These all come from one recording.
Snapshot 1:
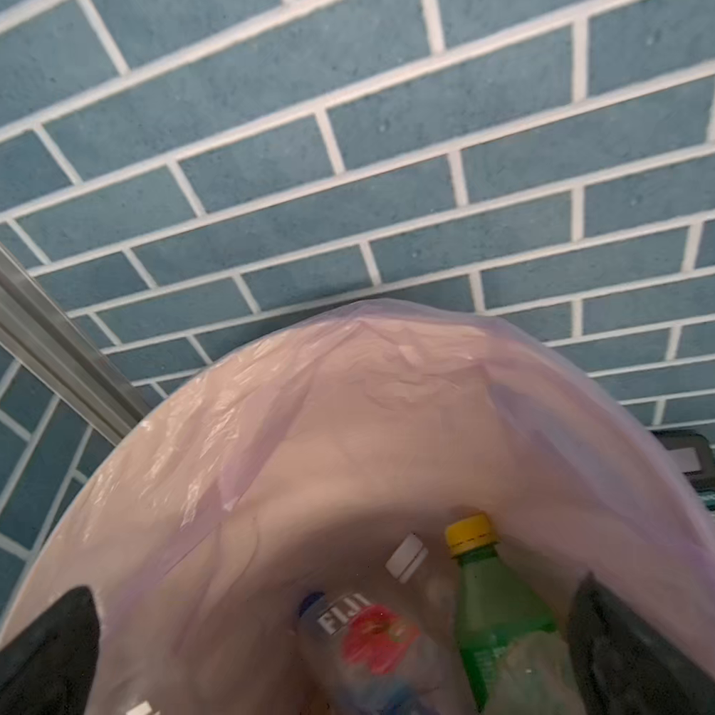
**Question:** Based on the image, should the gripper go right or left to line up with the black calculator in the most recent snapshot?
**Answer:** right

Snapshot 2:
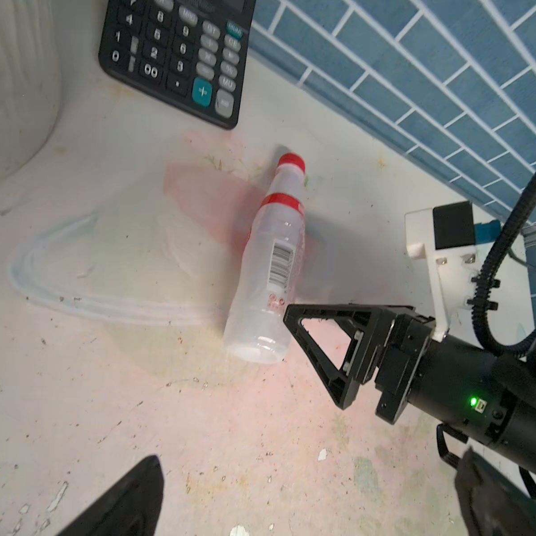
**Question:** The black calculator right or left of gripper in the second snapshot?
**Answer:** left

